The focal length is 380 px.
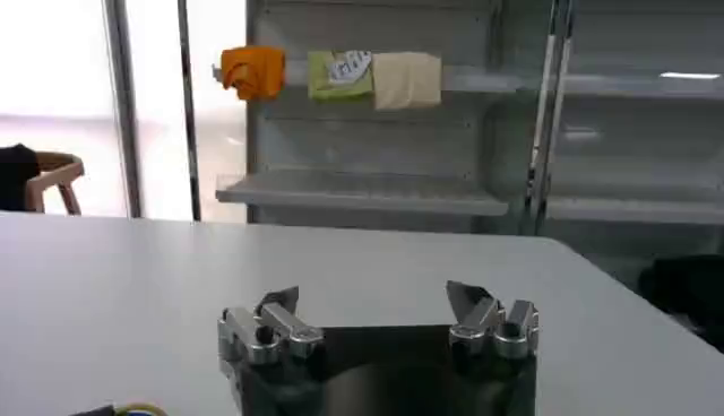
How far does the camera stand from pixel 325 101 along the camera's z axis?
1.083 metres

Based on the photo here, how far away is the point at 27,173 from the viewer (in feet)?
5.274

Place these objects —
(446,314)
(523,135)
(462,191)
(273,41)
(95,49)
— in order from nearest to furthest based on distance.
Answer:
(446,314) < (523,135) < (462,191) < (273,41) < (95,49)

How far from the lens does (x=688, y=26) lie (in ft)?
4.365

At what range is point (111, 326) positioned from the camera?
32.5cm

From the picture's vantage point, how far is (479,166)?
4.752 feet

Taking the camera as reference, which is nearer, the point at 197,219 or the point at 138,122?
the point at 197,219

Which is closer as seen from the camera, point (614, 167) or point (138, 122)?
point (614, 167)

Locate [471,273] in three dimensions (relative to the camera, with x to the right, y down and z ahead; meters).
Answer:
(0.132, 0.073, 0.472)

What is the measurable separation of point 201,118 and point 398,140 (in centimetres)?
91.6

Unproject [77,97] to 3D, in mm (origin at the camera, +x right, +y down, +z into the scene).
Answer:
(-1372, -557, 1759)

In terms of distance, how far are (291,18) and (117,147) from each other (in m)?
1.089

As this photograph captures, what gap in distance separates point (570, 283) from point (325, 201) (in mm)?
802

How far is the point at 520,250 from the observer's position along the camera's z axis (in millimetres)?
563

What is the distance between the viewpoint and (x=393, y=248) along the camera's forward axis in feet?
1.809

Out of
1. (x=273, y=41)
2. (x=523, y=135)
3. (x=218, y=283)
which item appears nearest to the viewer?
(x=218, y=283)

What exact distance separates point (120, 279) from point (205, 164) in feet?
4.756

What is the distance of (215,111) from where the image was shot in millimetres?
1679

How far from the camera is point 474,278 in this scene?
1.486 ft

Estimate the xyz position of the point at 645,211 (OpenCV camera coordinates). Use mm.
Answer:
(848, -10, 1127)

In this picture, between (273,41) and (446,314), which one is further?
(273,41)

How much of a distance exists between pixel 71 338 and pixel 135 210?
1.797 metres

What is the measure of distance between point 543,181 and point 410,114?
606 mm
